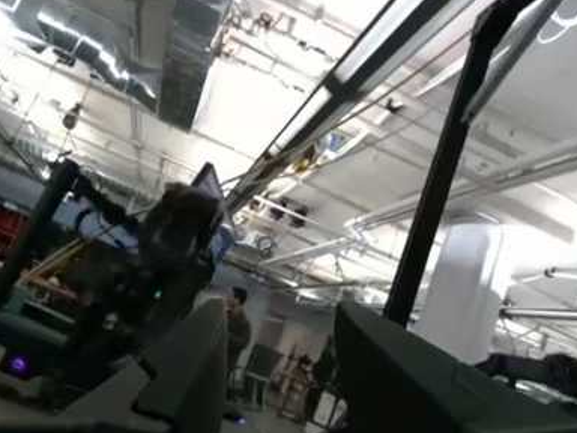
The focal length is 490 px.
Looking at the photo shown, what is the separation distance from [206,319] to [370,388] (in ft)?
0.105

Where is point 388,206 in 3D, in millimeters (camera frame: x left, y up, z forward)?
(-843, 79, 4307)

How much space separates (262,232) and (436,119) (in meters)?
2.416

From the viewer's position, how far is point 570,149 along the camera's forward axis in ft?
9.382

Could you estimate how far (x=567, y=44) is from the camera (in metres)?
2.396

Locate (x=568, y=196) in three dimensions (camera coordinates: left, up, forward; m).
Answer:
(-1.836, 0.129, 3.408)

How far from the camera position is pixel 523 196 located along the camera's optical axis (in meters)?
3.553

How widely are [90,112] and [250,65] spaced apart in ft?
6.672

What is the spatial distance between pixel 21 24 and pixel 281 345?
3.379m

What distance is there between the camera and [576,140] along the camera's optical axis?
281.1cm

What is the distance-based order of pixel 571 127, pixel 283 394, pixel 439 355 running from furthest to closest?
pixel 283 394 > pixel 571 127 > pixel 439 355

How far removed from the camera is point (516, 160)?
312.8cm

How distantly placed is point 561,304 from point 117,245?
458.0cm

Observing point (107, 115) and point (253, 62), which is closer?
point (253, 62)

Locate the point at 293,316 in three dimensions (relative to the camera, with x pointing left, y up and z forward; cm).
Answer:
(-3.8, -98.2, 477.5)

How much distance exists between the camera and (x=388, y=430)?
7.7 centimetres

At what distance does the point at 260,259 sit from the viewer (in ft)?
16.385

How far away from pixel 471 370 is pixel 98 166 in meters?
4.962

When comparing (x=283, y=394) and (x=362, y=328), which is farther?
(x=283, y=394)

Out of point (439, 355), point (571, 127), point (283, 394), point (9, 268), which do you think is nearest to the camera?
point (439, 355)

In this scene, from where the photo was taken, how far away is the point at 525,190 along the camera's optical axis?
11.451 ft

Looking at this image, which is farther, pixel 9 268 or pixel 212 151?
pixel 212 151

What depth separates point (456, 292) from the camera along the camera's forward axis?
3.677m
